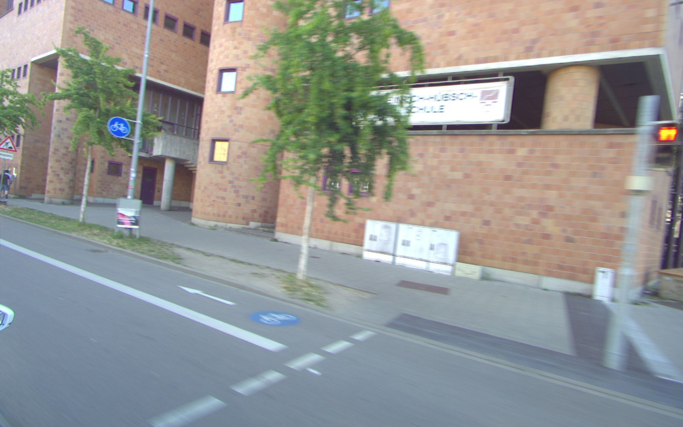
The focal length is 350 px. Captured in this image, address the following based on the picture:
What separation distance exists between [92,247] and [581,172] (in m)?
13.8

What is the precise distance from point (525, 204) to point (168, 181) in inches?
841

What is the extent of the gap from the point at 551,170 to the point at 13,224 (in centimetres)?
1781

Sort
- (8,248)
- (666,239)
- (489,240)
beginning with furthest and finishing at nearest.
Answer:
1. (666,239)
2. (489,240)
3. (8,248)

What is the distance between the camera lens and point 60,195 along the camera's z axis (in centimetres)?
2058

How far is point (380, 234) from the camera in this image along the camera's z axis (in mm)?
12330

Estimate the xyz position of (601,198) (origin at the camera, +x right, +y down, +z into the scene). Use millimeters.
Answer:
(7114, -660, 9671)

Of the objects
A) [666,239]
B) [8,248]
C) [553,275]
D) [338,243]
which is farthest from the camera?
[666,239]

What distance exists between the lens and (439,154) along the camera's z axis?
1187 cm

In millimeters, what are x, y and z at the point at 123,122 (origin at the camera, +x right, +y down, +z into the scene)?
(-6893, -3030, 11039)

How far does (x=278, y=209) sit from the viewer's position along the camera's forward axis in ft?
49.5

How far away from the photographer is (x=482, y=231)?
11099mm

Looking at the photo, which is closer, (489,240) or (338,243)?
(489,240)

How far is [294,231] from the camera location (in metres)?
14.7

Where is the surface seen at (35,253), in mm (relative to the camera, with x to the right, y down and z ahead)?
(-6781, 654, 7724)

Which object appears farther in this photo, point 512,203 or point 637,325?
point 512,203

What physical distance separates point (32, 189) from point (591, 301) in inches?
1197

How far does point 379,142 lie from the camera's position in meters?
7.14

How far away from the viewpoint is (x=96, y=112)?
12652mm

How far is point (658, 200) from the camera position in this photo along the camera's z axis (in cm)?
1213

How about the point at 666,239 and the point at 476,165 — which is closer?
the point at 476,165

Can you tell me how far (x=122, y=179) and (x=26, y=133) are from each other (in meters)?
5.75

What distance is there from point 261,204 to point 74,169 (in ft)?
42.6
